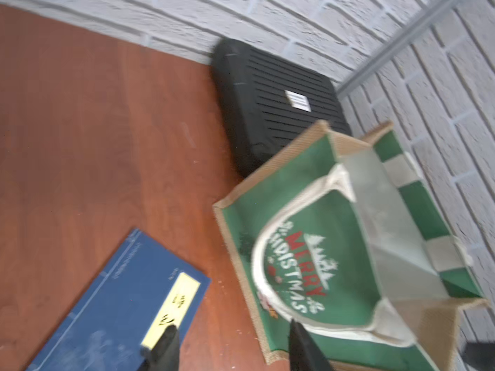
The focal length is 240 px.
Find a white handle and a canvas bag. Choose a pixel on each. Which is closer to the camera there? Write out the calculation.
White handle: pixel (385, 331), depth ≈ 21.4 cm
Canvas bag: pixel (350, 259), depth ≈ 24.2 cm
Compare the depths: 21.4 < 24.2
Closer to the camera: white handle
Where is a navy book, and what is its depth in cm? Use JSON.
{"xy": [146, 291], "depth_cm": 31.0}
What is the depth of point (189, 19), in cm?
44.2
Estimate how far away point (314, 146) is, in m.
0.248
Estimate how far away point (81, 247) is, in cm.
29.3
